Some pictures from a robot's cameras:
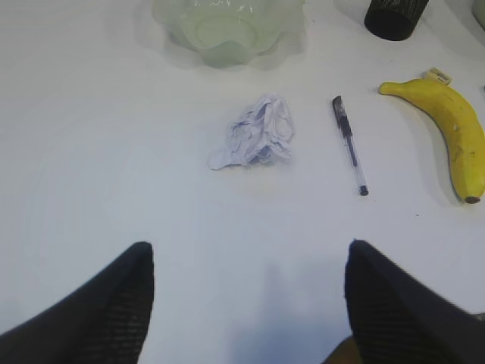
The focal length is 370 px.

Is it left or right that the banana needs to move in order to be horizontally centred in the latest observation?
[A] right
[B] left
B
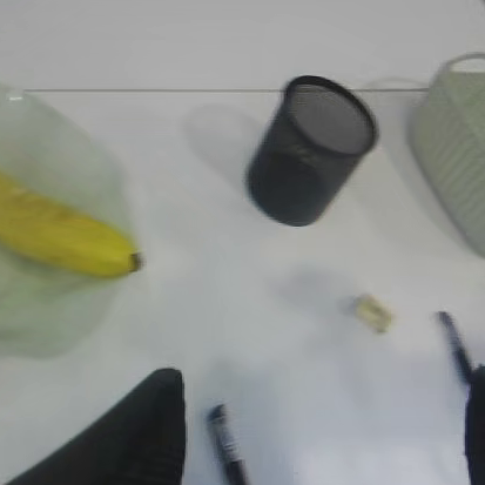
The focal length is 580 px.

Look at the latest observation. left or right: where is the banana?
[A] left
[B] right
A
